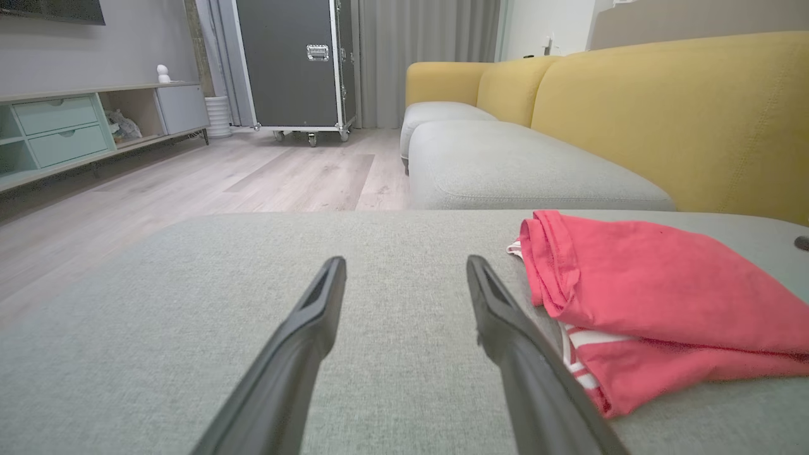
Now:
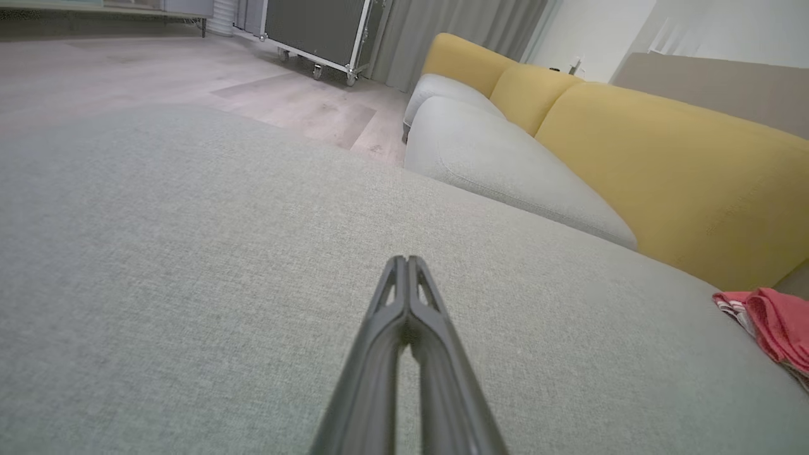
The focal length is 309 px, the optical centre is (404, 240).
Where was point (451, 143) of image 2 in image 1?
[444, 165]
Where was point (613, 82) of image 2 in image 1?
[590, 47]
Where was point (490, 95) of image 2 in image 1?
[476, 102]
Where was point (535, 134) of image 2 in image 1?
[530, 124]
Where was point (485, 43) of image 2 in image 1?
[456, 57]
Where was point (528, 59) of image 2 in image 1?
[501, 56]
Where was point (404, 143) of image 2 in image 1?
[407, 175]
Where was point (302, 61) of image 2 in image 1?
[297, 135]
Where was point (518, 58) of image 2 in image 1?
[491, 59]
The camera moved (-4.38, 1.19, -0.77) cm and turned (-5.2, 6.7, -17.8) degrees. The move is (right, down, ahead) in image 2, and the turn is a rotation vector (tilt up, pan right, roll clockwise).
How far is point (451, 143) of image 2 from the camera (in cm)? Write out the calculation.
In image 1: (444, 165)
Lens distortion: small
Corrected for the turn = (444, 165) rotated by (5.2, -6.7, 17.8) degrees = (434, 147)
Parallax in x = 434 - 451 = -17 px
Pixels from centre = 434 - 404 = 30 px
Depth = (focal length * move right - pixels from centre * move ahead) / parallax = (309 * (-4.38) - 30 * (-0.77)) / (-17) = (-1353.42 - (-23.1)) / (-17) = -1330.32 / (-17) = 78.3 cm
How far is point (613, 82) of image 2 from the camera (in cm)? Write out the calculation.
In image 1: (590, 47)
Lens distortion: small
Corrected for the turn = (590, 47) rotated by (5.2, -6.7, 17.8) degrees = (604, 83)
Parallax in x = 604 - 613 = -9 px, too small to triangulate
Depth by eye ~ 162.1 cm
